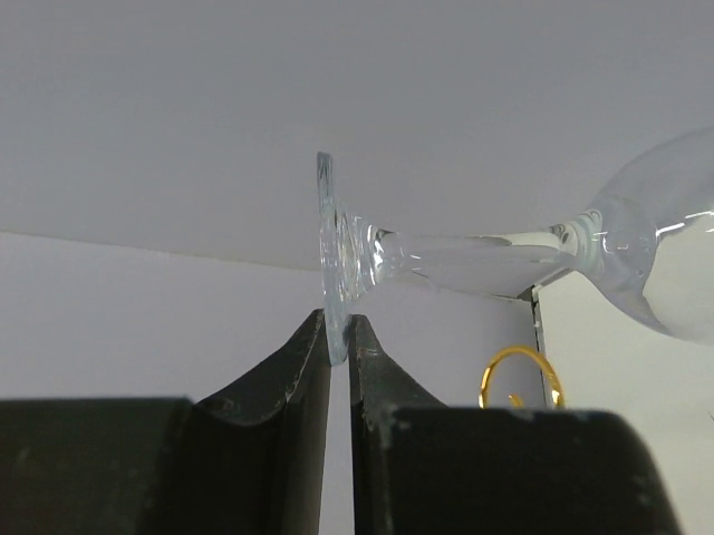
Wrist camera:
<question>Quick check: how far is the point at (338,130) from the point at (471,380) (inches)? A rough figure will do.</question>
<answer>16 in.</answer>
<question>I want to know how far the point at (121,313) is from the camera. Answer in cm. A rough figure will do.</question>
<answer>49 cm.</answer>
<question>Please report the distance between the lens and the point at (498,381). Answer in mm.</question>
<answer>608 mm.</answer>
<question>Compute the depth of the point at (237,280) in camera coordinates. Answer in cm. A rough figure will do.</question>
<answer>55 cm.</answer>
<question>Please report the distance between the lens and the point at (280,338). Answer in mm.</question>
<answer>540 mm.</answer>
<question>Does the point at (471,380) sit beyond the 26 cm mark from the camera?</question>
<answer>Yes.</answer>
